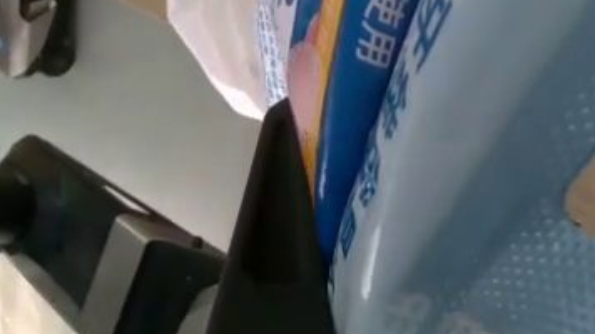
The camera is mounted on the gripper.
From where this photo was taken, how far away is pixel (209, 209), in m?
1.56
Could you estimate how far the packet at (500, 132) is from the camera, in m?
0.05
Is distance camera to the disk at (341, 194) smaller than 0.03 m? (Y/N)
Not in this picture
